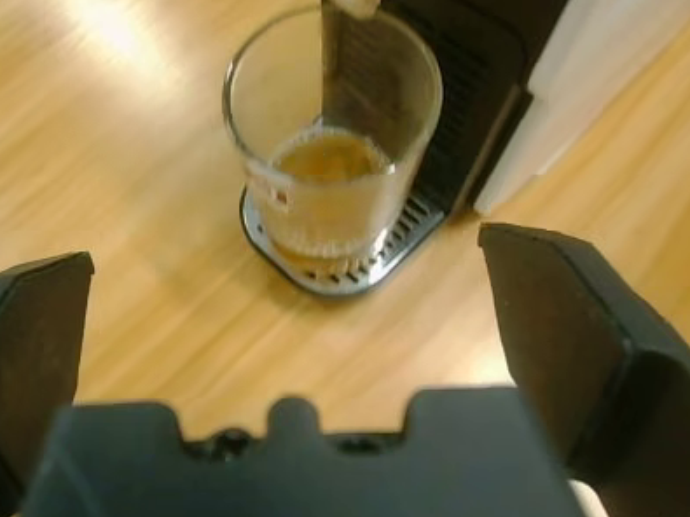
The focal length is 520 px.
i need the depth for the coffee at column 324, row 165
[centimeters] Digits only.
25.3
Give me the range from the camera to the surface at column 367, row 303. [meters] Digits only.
0.261
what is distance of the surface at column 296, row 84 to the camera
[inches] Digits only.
8.6
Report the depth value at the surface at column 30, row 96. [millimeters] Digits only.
299
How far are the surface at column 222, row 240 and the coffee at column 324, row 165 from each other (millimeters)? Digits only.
67
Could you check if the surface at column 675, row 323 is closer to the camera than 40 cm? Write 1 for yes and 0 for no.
1
